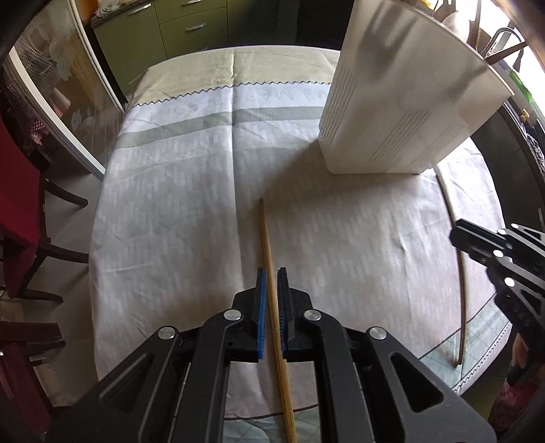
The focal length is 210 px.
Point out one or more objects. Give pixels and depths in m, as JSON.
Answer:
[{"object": "white slotted utensil holder", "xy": [402, 112], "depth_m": 0.101}, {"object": "wooden stick", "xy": [268, 252], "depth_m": 0.159}]

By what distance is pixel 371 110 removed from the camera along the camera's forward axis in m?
0.103

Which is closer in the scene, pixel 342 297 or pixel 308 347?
pixel 308 347

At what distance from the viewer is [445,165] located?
0.206m

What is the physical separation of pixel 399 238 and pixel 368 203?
4.5 centimetres

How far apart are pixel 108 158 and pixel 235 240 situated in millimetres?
901

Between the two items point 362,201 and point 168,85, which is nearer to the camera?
point 362,201

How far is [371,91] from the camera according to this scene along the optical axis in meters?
0.090

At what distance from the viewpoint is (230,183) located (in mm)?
176

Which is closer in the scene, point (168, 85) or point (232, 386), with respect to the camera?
point (232, 386)

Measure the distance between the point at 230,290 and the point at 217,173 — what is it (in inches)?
3.93

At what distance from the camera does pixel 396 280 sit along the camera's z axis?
15.8 cm

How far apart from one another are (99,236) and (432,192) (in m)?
0.358

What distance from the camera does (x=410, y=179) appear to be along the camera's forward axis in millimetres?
191

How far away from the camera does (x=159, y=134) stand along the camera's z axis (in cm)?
19.0

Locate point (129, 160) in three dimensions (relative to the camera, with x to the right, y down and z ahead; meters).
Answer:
(-0.150, -0.067, 0.179)

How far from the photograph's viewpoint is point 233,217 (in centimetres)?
16.7

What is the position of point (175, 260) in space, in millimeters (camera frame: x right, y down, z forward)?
(-76, 29, 153)
